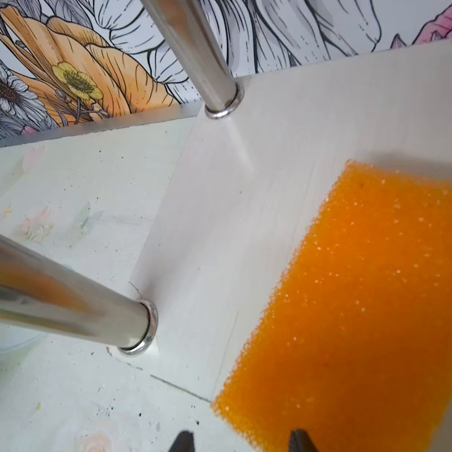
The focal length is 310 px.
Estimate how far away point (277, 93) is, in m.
0.205
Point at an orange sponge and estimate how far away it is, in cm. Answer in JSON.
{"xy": [360, 347], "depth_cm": 11.1}
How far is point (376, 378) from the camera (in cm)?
10.5
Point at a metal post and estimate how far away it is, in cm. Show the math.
Pixel: (186, 41)
Endpoints: (172, 50), (210, 28)
Span in pixels = √((210 − 172)² + (50 − 28)²) = 44 px
Actual span ≈ 2.5 cm
Depth = focal length × actual span / span in pixels = 310 × 2.5 / 44 = 17.6 cm
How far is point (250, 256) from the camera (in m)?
0.167
